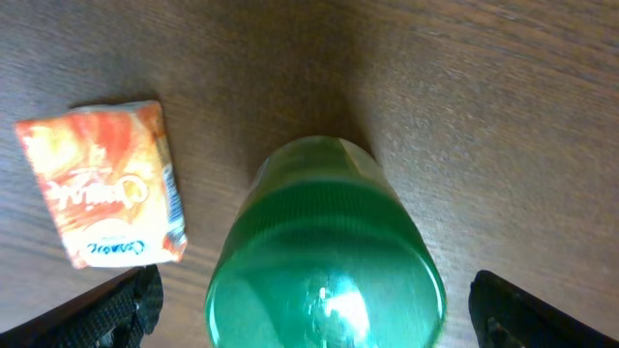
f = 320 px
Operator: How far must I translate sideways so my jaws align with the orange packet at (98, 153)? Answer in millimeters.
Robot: 86 to the left
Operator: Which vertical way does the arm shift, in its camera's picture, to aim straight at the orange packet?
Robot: up
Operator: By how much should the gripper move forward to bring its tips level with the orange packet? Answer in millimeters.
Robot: 48
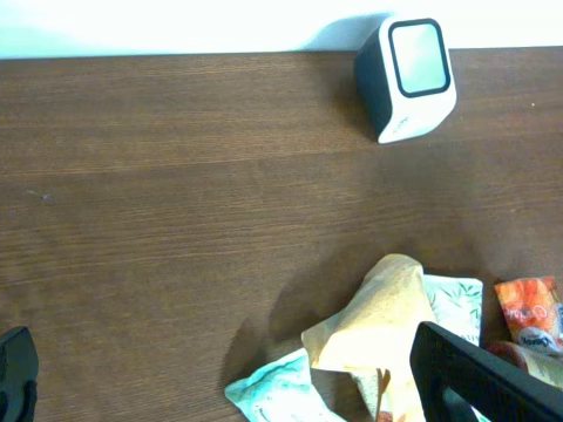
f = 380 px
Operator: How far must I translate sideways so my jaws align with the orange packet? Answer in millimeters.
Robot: 323 to the right
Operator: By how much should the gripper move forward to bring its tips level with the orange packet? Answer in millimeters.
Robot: 234
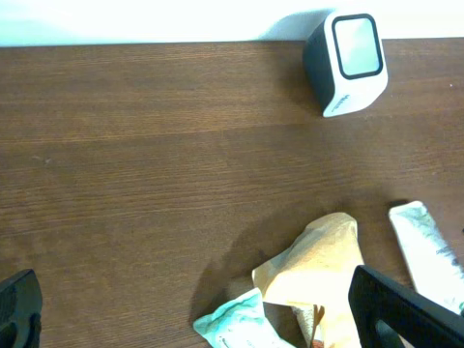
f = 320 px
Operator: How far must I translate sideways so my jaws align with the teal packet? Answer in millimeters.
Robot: 41 to the right
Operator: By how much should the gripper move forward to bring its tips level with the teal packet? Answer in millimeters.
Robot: 148
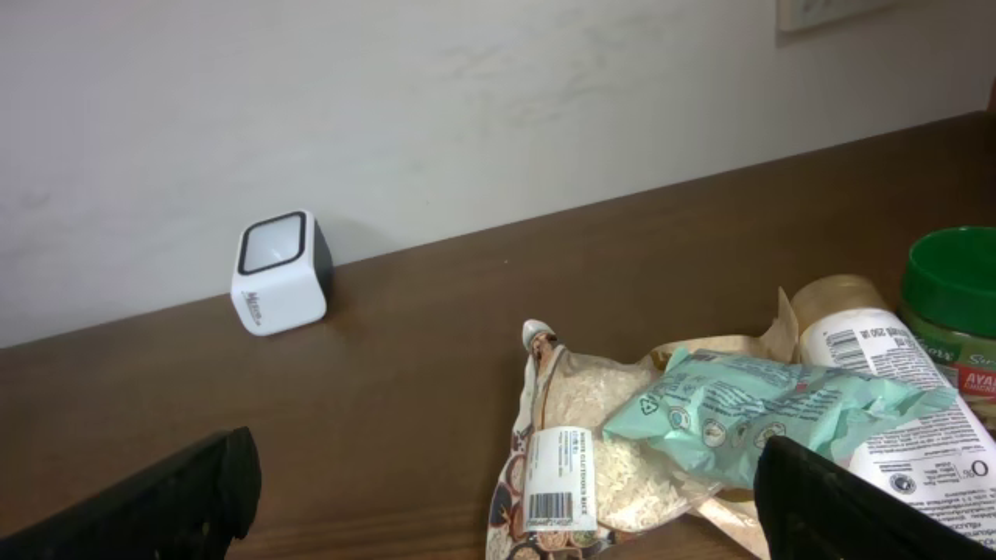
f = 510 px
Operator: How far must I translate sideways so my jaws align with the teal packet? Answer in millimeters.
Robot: 105 to the right
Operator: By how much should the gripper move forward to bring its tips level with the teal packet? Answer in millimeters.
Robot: 113
